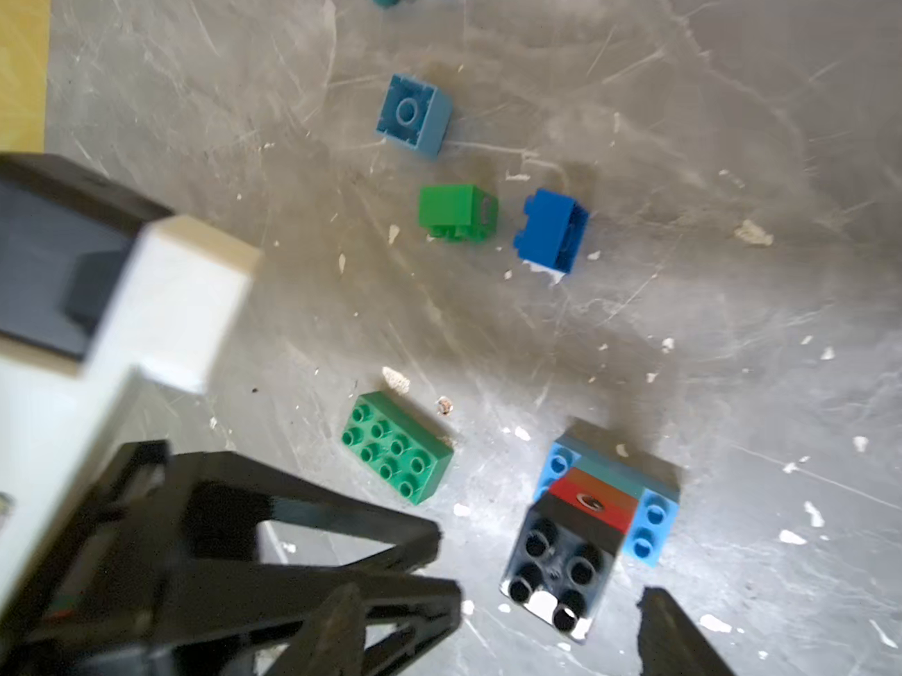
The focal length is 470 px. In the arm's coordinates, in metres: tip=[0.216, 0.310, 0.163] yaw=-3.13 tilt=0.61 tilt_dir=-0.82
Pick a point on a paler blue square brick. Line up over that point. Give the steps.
Paler blue square brick: pixel (411, 114)
Where the gripper would land: (624, 447)
Gap right in the image ≈ -0.116 m
Gap up in the image ≈ 0.167 m
Image right, in the arm's axes = (cos(yaw), sin(yaw)) = (cos(-3.13), sin(-3.13)) = (-1.000, -0.012)
Image up, in the arm's axes = (-sin(yaw), cos(yaw)) = (0.012, -1.000)
Move = gap right × image right + gap up × image up = -0.116 × (-1.000, -0.012) + 0.167 × (0.012, -1.000) = (0.118, -0.166) m
New position = tip + move = (0.216, 0.310) + (0.118, -0.166) = (0.334, 0.144) m
Distance to move = √(0.118² + (-0.166)²) = 0.204 m
Already lined up (within 0.02 m)? 0.204 ≥ 0.02, so no
